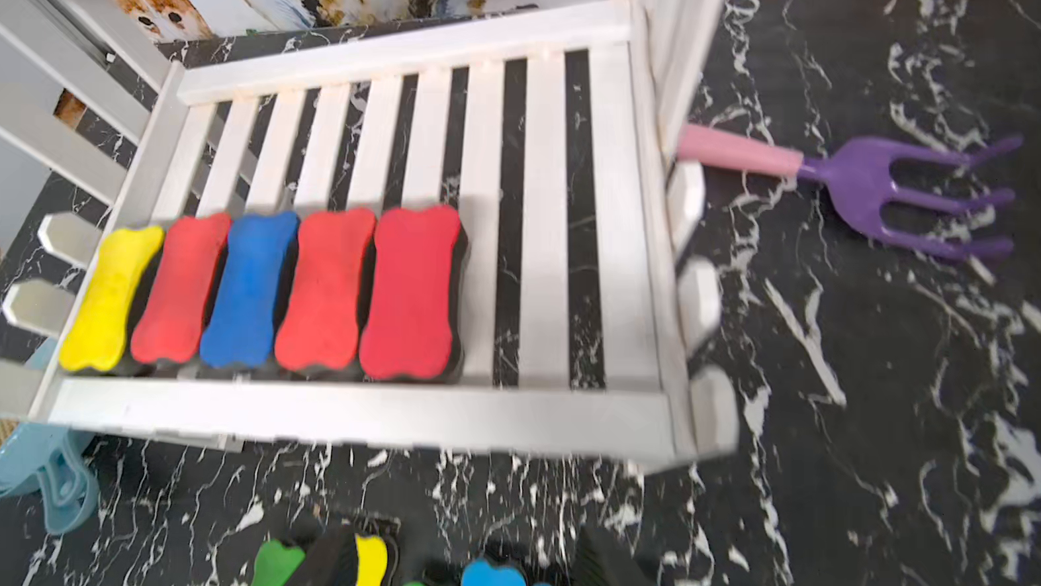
Input: Checking: how far is the blue eraser near [237, 340] from my camera right now?
Options: 193mm | 101mm
Output: 193mm
Input: the red eraser near [409, 345], width
Options: 19mm | 36mm | 70mm | 136mm
Output: 36mm
Input: How far away does the yellow eraser near [131, 246] sit from the point where this was shot?
Options: 153mm | 230mm | 102mm | 344mm
Output: 230mm
Input: Please estimate the real-world length of the blue eraser near [237, 340], taking its longest visible dimension.
Options: 23mm | 68mm | 13mm | 39mm
Output: 68mm
Input: Before I go further, how long is the red eraser near [409, 345]?
Options: 70mm | 119mm | 41mm
Output: 70mm
Input: Estimate the distance from the camera to the red eraser near [409, 345].
Options: 176mm | 84mm
Output: 176mm
